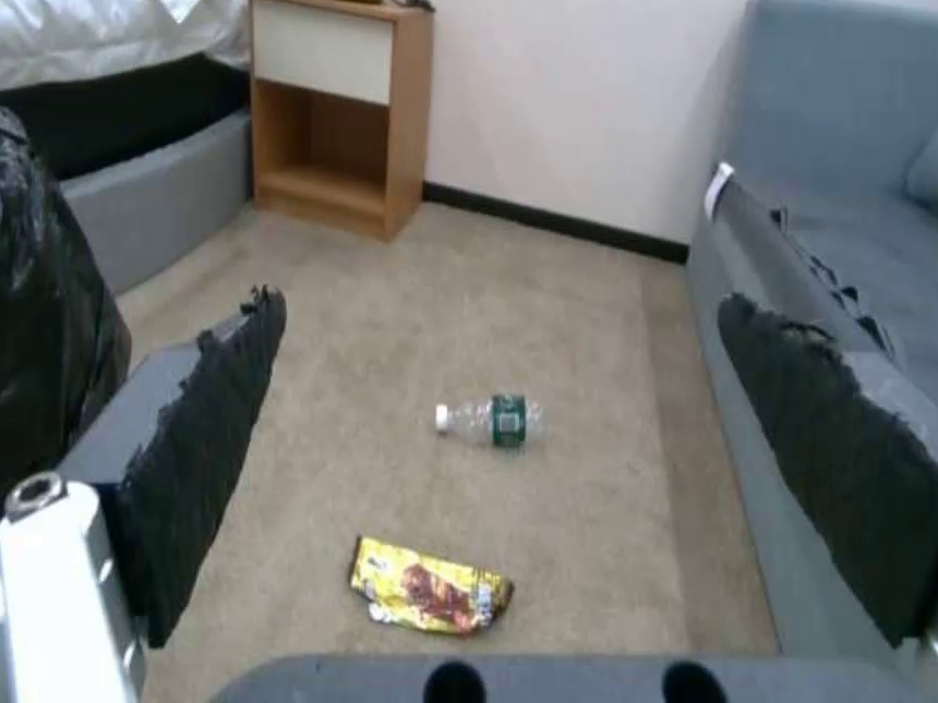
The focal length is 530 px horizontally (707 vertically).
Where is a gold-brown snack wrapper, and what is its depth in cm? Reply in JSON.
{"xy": [430, 595], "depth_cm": 65.1}
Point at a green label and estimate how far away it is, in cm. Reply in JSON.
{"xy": [509, 421], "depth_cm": 86.6}
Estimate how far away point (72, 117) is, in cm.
94.3
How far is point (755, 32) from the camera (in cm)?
128.2
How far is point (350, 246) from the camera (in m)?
1.39
